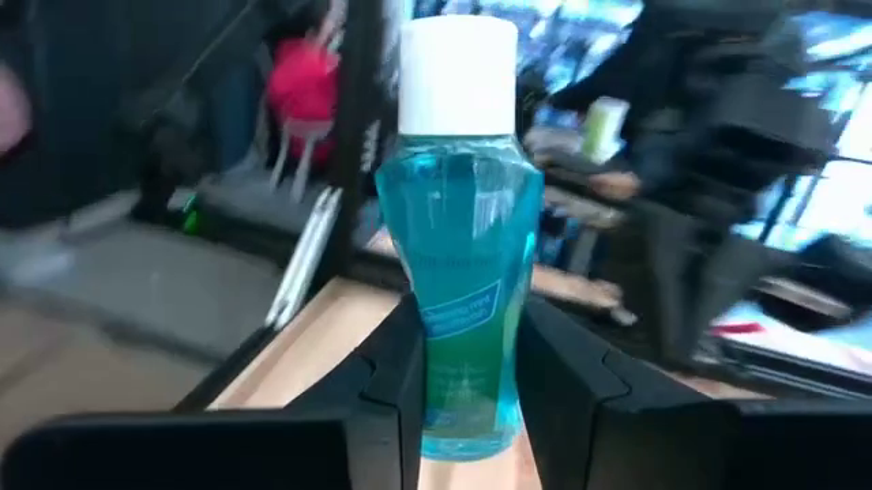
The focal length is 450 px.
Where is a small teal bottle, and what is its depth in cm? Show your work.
Position in the image: (457, 259)
Endpoints: (398, 252), (533, 252)
Size in the image = 533 - 398 = 135 px
Real size ≈ 2.7 cm
Distance from the camera = focal length * real size / size in the image = 450 * 2.7 / 135 = 9.0 cm
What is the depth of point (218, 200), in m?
0.613
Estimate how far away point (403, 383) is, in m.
0.065
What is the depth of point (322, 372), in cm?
38.2
